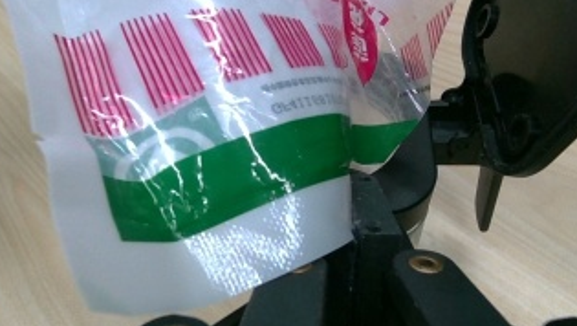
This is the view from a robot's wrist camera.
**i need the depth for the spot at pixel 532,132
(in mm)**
Roughly 89 millimeters.

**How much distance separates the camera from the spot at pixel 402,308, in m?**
About 0.066 meters.

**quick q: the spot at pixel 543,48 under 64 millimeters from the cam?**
no

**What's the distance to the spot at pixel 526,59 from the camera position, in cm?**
9.9 centimeters from the camera.

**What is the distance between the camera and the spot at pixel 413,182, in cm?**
The depth is 10.6 centimeters.

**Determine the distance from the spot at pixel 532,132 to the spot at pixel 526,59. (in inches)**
My estimate is 0.9 inches.

